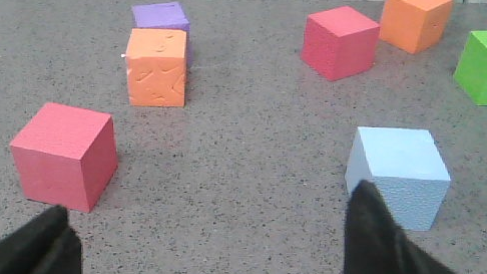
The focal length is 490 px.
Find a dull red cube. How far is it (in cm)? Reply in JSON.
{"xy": [65, 159], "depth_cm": 37.9}
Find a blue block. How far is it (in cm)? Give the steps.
Pixel: (399, 159)
Opposite edges: (350, 157), (446, 189)
Size in pixels = √((446 − 350)² + (189 − 157)²) = 101 px
Actual size ≈ 7.9 cm
Distance from the camera = focal length × actual size ÷ size in pixels = 490 × 7.9 ÷ 101 = 38.3 cm
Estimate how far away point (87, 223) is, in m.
0.406
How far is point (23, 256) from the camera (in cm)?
8.6
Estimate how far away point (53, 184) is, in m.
0.402
